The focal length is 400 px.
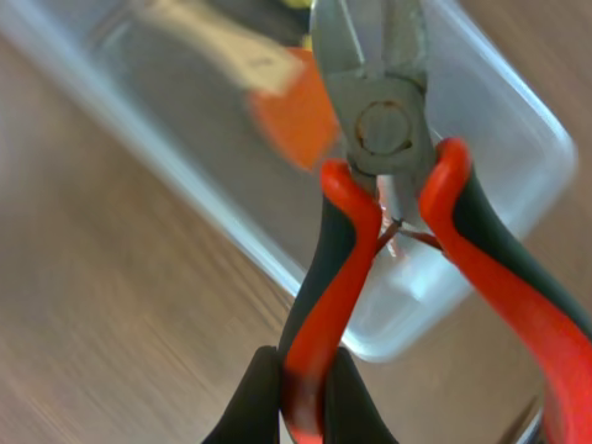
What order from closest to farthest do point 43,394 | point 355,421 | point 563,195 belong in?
point 355,421 < point 43,394 < point 563,195

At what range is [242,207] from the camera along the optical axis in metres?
0.32

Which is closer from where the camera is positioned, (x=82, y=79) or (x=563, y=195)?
(x=82, y=79)

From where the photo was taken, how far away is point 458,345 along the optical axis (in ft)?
1.09

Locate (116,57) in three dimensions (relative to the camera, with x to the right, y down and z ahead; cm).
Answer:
(-14.1, -13.0, 31.3)

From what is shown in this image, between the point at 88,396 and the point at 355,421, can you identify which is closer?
the point at 355,421

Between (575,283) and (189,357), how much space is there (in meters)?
0.33

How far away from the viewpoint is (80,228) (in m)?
0.31

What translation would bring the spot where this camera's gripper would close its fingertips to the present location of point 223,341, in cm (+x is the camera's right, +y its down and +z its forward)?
(-5.7, 5.9, 22.0)

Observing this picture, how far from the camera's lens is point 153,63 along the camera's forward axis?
315 millimetres

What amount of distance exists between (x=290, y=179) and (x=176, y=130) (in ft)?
0.32

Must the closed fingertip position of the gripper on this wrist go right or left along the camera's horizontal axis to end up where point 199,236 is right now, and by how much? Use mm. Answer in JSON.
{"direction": "left", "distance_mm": 76}

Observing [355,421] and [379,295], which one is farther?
[379,295]

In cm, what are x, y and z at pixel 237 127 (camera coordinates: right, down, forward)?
(-4.7, -7.6, 32.0)

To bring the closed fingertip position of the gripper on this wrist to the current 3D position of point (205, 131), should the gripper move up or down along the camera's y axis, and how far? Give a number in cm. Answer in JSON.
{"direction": "up", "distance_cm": 10.7}

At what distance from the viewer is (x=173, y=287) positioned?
1.025ft

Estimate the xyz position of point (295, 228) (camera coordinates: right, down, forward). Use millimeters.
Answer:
(0, 5, 323)

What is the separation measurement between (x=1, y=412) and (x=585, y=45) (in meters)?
0.57

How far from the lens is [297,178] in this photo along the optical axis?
324mm

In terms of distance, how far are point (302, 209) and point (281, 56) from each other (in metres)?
0.12

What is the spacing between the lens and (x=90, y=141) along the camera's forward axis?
30.9 centimetres

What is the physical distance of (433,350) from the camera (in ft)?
1.09

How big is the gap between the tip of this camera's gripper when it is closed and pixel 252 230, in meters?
0.23

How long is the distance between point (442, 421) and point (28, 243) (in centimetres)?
35.8

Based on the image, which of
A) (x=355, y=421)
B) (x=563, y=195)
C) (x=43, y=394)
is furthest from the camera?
(x=563, y=195)

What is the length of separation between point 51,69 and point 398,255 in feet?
1.02

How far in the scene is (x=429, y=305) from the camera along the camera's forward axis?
33.2 cm
